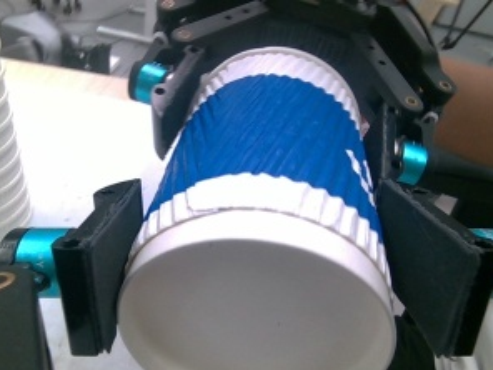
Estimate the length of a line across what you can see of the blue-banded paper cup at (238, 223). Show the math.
True size ~ 5.3 cm
Endpoints: (144, 223), (378, 223)
Size in the image = 378 - 144 = 234 px
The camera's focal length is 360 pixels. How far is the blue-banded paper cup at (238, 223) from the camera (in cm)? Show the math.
Distance = focal length * true size / size in the image = 360 * 5.3 / 234 = 8.2 cm
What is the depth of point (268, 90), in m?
0.112
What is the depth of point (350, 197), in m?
0.081
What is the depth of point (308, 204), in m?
0.073
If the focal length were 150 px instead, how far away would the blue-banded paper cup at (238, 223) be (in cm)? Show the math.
Distance = focal length * true size / size in the image = 150 * 5.3 / 234 = 3.4 cm
